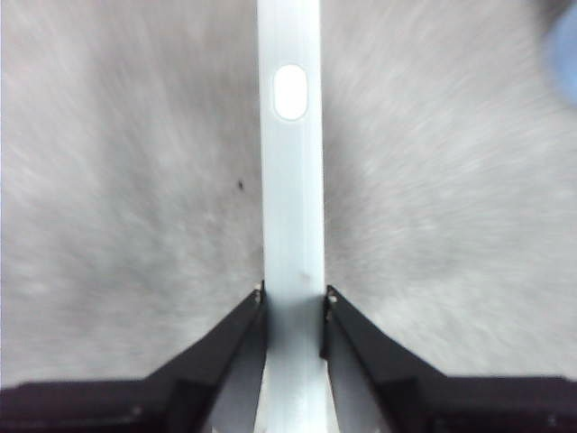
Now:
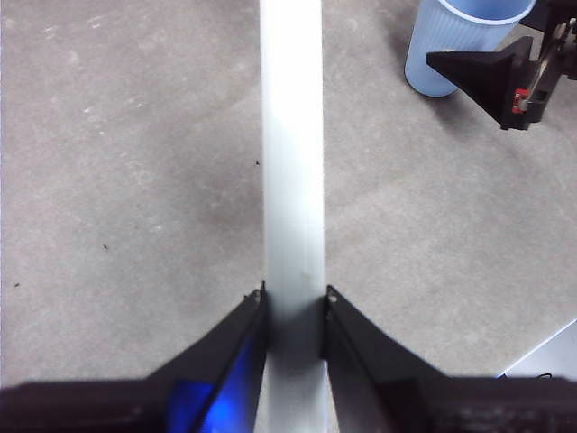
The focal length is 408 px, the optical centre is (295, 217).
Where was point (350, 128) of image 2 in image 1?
[425, 142]
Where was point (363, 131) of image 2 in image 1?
[449, 151]
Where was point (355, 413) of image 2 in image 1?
on the gripper
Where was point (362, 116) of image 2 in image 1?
[452, 122]
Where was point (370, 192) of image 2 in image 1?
[438, 276]
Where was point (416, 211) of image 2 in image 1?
[515, 327]
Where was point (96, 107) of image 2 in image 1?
out of view
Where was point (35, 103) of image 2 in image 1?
out of view
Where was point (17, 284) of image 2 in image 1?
out of view
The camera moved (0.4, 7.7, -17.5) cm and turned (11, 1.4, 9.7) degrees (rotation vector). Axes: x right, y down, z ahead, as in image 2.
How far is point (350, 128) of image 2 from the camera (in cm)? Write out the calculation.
In image 1: (425, 142)
Lens distortion: small
Without the rotation = (425, 142) rotated by (-11, -1.4, -9.7) degrees = (404, 202)
Parallax in y = 202 - 128 = 74 px
Pixels from centre = 202 - 217 = -15 px
Depth = (focal length * move down - pixels from centre * move ahead) / parallax = (408 * 7.7 - (-15) * (-17.5)) / 74 = (3141.6 - 262.5) / 74 = 2879.1 / 74 = 38.9 cm
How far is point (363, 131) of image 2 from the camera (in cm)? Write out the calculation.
In image 1: (449, 151)
Lens distortion: small
Without the rotation = (449, 151) rotated by (-11, -1.4, -9.7) degrees = (429, 206)
Parallax in y = 206 - 131 = 75 px
Pixels from centre = 206 - 217 = -11 px
Depth = (focal length * move down - pixels from centre * move ahead) / parallax = (408 * 7.7 - (-11) * (-17.5)) / 75 = (3141.6 - 192.5) / 75 = 2949.1 / 75 = 39.3 cm
